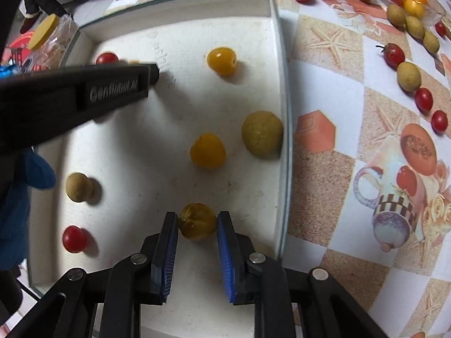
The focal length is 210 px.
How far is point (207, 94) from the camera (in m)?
0.149
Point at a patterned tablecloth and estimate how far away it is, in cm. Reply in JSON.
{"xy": [332, 103], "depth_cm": 12.6}
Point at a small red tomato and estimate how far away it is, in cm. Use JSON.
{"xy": [74, 239], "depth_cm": 14.4}
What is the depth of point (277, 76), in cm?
13.8
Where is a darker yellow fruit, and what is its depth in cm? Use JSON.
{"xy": [197, 221], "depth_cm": 11.6}
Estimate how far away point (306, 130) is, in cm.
12.9
